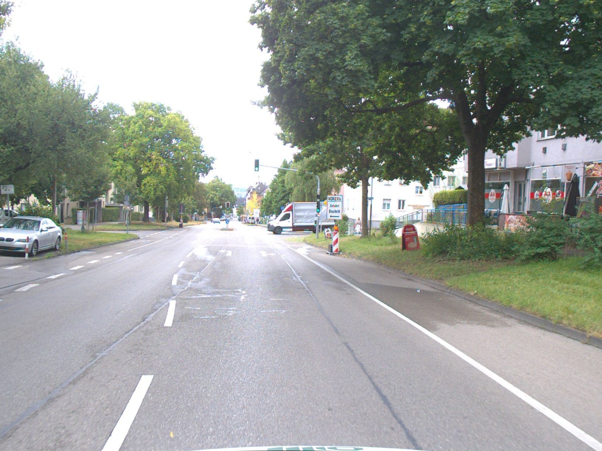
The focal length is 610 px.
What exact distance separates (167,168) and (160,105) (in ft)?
24.3

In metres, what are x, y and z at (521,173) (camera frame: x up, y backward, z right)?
(2.88, -35.23, 12.63)

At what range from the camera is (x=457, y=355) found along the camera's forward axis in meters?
7.27

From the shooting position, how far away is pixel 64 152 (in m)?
29.9

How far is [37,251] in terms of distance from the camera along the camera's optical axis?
976 inches

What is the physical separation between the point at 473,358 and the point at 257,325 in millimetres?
3428

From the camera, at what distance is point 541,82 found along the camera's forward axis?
15.0 meters

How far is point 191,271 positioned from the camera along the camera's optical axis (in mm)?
19617

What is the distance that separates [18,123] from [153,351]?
23354 mm

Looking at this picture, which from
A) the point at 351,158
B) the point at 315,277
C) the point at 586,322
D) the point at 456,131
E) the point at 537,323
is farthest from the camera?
the point at 351,158

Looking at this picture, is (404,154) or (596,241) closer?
(596,241)

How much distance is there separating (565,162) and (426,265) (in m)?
15.5

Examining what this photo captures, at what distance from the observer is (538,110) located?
52.4 ft

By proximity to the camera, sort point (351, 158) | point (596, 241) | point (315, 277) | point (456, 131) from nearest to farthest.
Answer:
point (596, 241), point (315, 277), point (456, 131), point (351, 158)

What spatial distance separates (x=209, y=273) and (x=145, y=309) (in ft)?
26.1

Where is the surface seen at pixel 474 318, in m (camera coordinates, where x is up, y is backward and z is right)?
(-1.51, -10.45, 2.95)

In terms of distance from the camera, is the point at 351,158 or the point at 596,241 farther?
the point at 351,158

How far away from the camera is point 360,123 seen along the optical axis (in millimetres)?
27134

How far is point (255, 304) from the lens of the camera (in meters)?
11.8

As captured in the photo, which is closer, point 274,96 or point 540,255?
point 540,255

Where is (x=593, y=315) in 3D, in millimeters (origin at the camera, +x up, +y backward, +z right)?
(-1267, -9067, 4304)

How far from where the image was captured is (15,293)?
518 inches

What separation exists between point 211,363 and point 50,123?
2509 cm
